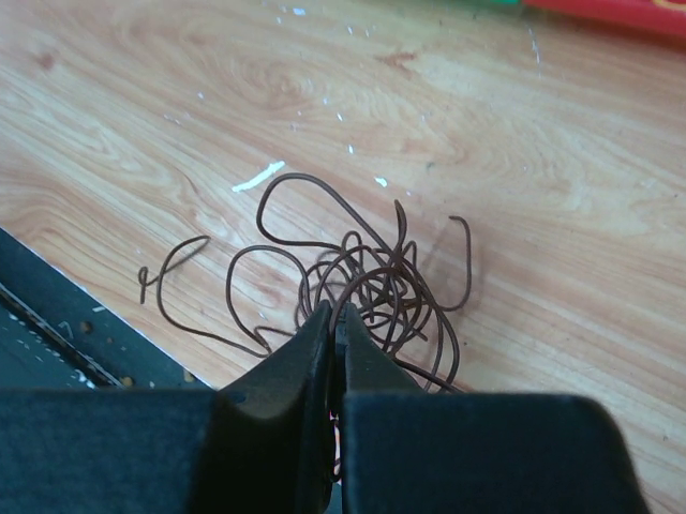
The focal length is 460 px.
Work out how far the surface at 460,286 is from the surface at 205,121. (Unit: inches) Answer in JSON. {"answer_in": 7.2}
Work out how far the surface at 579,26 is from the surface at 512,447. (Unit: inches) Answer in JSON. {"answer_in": 10.0}
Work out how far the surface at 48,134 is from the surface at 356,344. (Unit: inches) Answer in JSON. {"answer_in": 12.5}
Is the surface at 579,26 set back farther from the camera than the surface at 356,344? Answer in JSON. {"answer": true}
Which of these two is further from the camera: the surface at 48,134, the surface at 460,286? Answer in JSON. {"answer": "surface at 48,134"}
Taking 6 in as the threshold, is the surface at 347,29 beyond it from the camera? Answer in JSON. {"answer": true}
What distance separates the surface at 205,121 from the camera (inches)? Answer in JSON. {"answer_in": 11.1}
